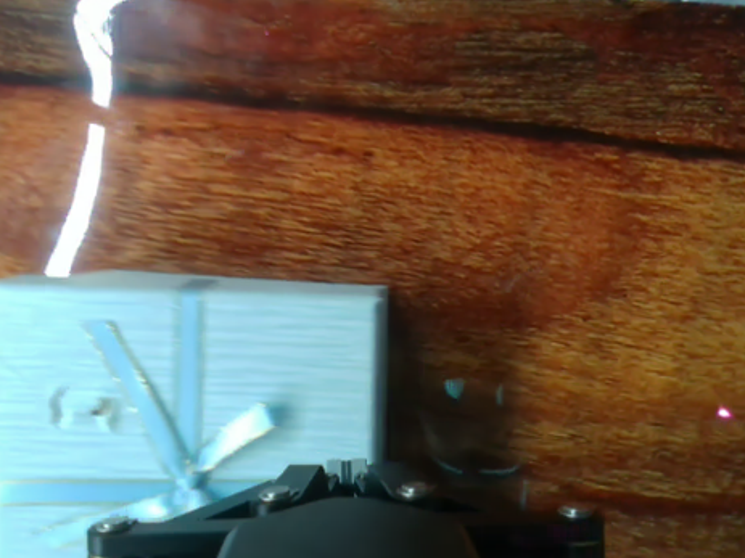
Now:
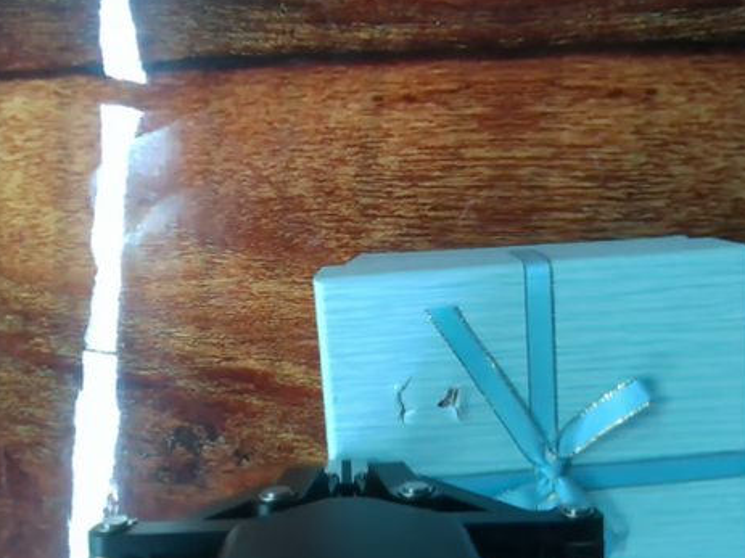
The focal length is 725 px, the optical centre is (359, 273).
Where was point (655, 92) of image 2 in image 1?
[372, 154]
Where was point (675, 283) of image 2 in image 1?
[310, 325]
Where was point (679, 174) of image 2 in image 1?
[389, 230]
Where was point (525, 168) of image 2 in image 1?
[262, 208]
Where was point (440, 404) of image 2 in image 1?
[93, 413]
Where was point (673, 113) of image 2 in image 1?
[386, 175]
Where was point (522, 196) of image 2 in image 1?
[258, 234]
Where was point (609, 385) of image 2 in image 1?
[244, 408]
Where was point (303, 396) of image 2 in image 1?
hidden
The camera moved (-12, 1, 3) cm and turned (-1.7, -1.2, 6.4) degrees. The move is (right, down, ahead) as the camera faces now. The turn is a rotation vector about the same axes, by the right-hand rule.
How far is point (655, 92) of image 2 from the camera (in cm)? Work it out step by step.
Same point in image 1: (372, 154)
Lens distortion: small
Corrected for the turn = (372, 154) rotated by (1.7, 1.2, -6.4) degrees = (373, 130)
Disparity in x = 373 - 655 = -282 px
Pixels from centre = 373 - 359 = 14 px
Depth = (focal length * move right - pixels from centre * move ahead) / disparity = (725 * (-12) - 14 * 3) / (-282) = (-8700 - 42) / (-282) = -8742 / (-282) = 31.0 cm
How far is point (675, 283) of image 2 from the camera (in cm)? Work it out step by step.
Same point in image 1: (310, 325)
Lens distortion: small
Corrected for the turn = (310, 325) rotated by (1.7, 1.2, -6.4) degrees = (330, 308)
Disparity in x = 330 - 675 = -345 px
Pixels from centre = 330 - 359 = -29 px
Depth = (focal length * move right - pixels from centre * move ahead) / disparity = (725 * (-12) - (-29) * 3) / (-345) = (-8700 - (-87)) / (-345) = -8613 / (-345) = 25.0 cm
